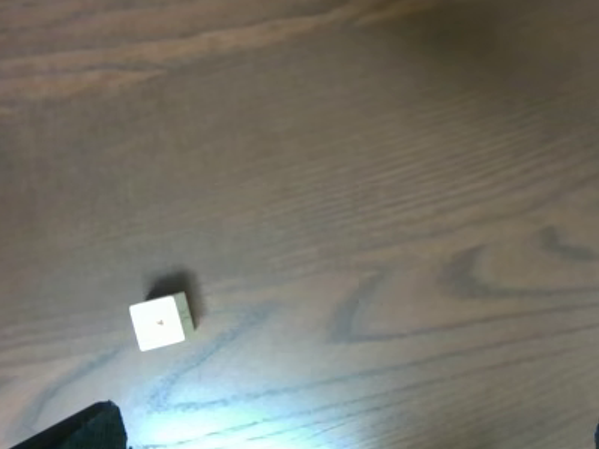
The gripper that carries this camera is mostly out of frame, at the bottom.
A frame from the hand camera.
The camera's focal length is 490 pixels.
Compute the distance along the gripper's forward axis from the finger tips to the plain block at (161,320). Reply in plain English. It's 0.200 meters.
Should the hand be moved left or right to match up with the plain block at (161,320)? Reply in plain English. Easy: left.
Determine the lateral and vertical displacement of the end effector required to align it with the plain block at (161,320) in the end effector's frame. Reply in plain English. It's 0.127 meters to the left and 0.097 meters down in the gripper's frame.
